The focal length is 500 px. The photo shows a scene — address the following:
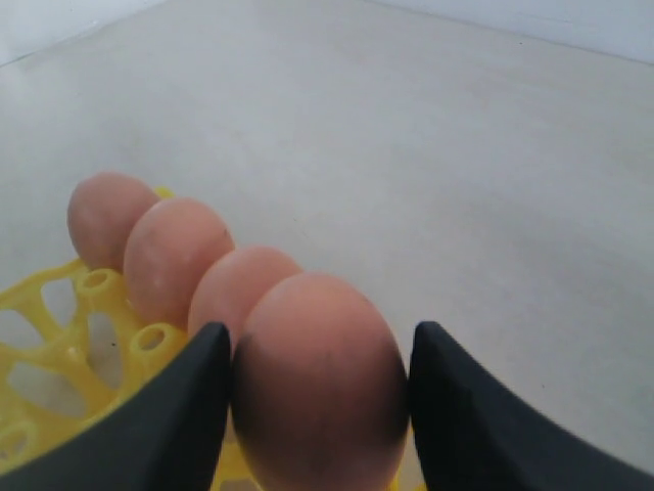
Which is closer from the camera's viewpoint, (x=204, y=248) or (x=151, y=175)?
(x=204, y=248)

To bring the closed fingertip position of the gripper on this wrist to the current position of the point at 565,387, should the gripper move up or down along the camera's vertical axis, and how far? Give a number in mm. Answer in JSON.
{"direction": "down", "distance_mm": 26}

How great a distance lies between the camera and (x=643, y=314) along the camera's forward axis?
19.5 cm

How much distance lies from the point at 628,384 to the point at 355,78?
0.30 m

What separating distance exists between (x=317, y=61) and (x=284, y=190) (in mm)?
189

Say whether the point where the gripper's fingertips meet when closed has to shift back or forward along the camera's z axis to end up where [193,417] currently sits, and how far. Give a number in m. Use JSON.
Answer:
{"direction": "back", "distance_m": 0.031}

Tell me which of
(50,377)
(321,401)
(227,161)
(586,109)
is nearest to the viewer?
(321,401)

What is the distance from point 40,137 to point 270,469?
44.5 centimetres

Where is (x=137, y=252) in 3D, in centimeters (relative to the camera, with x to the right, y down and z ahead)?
(-6.6, 1.0, 17.8)

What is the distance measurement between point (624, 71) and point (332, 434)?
1.100 ft

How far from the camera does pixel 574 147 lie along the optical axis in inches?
11.09

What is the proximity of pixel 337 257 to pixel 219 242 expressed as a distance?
0.09 m

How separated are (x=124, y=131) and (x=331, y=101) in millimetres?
178

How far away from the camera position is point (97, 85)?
20.63 inches

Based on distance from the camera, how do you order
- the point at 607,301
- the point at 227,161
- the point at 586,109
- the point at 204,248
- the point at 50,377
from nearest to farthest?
the point at 204,248 → the point at 607,301 → the point at 50,377 → the point at 586,109 → the point at 227,161

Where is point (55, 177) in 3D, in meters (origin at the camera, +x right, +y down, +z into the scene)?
(-0.205, -0.036, 0.387)

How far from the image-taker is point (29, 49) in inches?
26.26

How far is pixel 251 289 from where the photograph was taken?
14.4 centimetres

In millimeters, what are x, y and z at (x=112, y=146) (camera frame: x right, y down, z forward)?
(-171, -62, 408)

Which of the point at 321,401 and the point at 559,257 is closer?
the point at 321,401

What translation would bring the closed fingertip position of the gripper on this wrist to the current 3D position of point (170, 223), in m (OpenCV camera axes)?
(-0.054, -0.032, 0.058)

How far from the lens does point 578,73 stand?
34.2 cm

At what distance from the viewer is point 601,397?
175mm

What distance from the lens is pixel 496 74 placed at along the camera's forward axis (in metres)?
0.36

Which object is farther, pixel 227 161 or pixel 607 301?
pixel 227 161

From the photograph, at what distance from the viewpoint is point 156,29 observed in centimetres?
63.5

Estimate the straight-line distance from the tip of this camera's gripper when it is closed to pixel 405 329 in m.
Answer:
0.10
